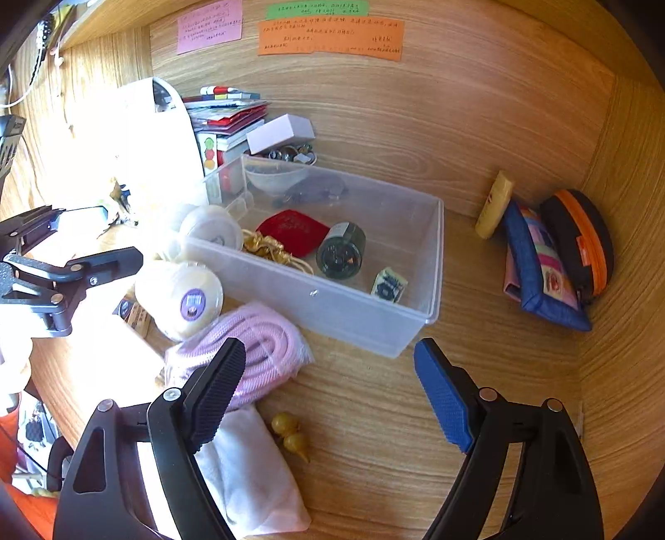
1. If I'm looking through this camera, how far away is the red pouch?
Roughly 279 mm
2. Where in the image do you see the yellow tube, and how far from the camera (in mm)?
(495,204), 280 mm
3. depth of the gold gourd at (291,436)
Roughly 149 mm
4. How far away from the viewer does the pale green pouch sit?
Pale green pouch not found
